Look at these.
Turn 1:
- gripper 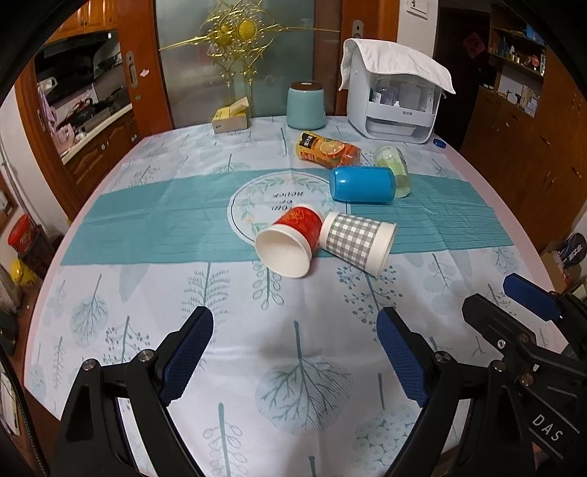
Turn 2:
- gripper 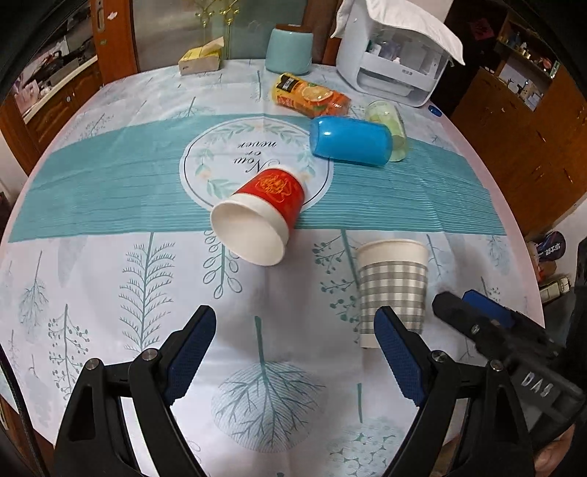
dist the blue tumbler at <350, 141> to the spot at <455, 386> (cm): 27.4
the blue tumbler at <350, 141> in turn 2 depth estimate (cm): 25.5
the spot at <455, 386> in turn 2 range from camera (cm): 5.1
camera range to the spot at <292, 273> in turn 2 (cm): 21.3
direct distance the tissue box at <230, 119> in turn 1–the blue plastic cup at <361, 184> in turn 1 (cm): 45.1
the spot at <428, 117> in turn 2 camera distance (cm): 47.0
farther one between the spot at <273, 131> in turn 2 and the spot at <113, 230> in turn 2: spot at <273, 131> in turn 2
